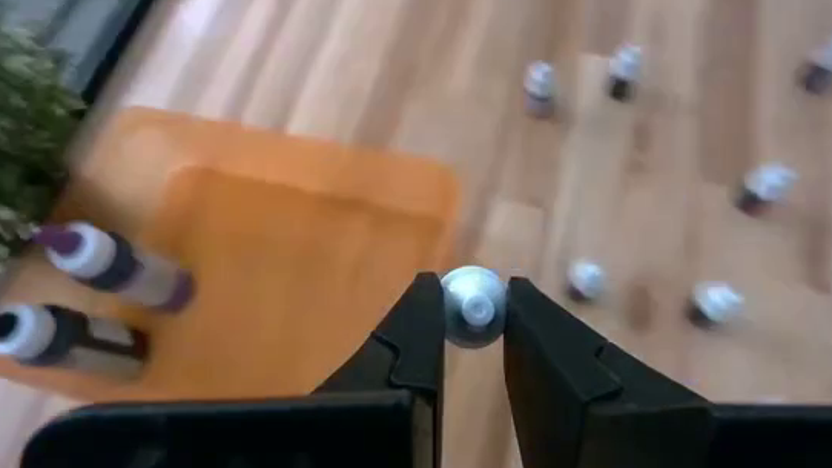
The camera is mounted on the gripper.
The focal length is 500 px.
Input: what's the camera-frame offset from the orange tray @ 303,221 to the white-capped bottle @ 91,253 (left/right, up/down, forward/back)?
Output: Left: 90 mm, down: 17 mm, back: 99 mm.
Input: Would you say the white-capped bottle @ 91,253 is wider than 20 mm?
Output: Yes.
